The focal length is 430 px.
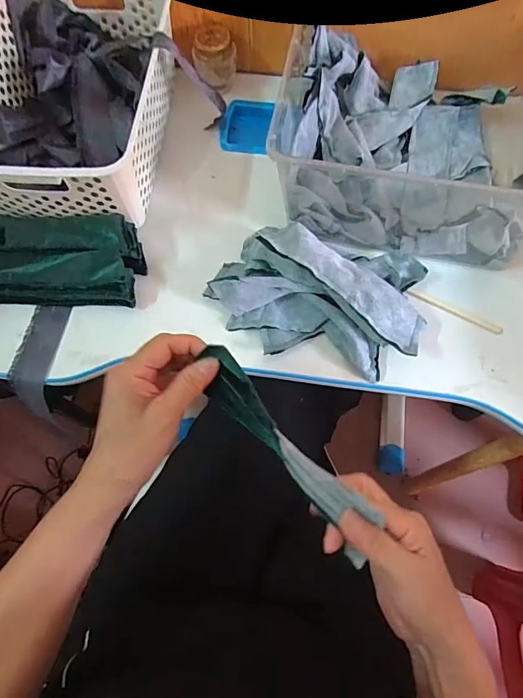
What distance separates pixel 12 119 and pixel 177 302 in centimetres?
31.5

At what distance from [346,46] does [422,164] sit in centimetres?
19.0

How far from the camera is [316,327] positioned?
0.46 meters

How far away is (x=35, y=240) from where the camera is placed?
48.7 cm

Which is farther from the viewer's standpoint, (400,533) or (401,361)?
(401,361)

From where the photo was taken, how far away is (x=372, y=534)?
0.30m

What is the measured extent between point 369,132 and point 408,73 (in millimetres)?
120

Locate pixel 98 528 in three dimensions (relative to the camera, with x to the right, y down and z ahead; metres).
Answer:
(-0.114, 0.126, 0.301)

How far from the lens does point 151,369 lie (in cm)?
31.3

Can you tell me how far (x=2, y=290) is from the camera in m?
0.48

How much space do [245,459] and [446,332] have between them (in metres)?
0.27

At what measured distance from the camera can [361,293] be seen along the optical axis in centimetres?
42.6

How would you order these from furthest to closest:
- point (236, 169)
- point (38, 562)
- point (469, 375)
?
point (236, 169)
point (469, 375)
point (38, 562)

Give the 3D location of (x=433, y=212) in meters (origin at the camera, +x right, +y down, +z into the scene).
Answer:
(0.202, -0.160, 0.503)

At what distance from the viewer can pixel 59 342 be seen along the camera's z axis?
477 millimetres

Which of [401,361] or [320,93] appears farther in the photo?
[320,93]

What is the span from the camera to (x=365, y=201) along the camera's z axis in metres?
0.50

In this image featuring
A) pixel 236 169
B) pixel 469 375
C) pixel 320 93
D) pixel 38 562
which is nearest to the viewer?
pixel 38 562

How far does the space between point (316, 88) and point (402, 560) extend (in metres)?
0.49

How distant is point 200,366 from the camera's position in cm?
32.5

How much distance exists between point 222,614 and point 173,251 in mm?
410

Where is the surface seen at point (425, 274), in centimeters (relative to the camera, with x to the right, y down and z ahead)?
(18.2, -8.3, 47.5)

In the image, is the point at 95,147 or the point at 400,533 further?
the point at 95,147
